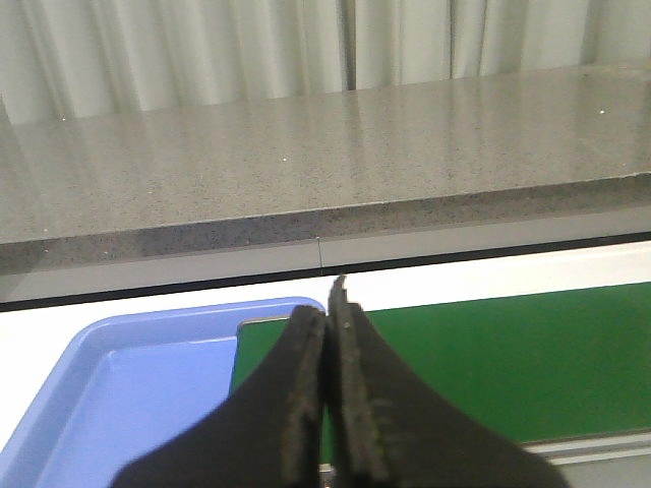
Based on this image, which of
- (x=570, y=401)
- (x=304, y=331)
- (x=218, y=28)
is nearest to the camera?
(x=304, y=331)

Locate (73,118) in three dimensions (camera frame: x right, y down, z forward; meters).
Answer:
(-0.582, -0.237, 1.159)

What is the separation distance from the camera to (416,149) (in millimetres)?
752

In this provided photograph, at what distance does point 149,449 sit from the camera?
0.425 metres

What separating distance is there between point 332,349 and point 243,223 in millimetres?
493

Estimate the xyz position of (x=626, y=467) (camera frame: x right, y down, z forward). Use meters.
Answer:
(0.197, 0.161, 0.328)

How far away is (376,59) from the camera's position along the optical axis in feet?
3.824

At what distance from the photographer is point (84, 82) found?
1.127m

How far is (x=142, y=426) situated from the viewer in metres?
0.440

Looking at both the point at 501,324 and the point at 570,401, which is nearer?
the point at 570,401

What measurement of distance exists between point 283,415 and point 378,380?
18 millimetres

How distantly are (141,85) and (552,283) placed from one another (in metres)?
0.972

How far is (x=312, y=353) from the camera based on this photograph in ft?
0.316

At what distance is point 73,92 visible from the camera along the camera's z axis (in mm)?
1138

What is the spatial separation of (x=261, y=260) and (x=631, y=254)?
45.2cm

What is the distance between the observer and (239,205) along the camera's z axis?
24.43 inches

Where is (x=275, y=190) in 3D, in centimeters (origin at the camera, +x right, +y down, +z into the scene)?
(-6.8, -4.1, 65.6)

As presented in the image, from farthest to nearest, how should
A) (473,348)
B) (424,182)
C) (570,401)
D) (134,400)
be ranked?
(424,182) > (134,400) > (473,348) > (570,401)

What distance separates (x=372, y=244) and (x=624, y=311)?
0.942ft

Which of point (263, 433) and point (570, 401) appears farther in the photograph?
point (570, 401)

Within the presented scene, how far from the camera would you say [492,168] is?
65.2 cm

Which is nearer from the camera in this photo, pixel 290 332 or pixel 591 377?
pixel 290 332

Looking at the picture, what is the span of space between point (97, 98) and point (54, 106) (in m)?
0.106
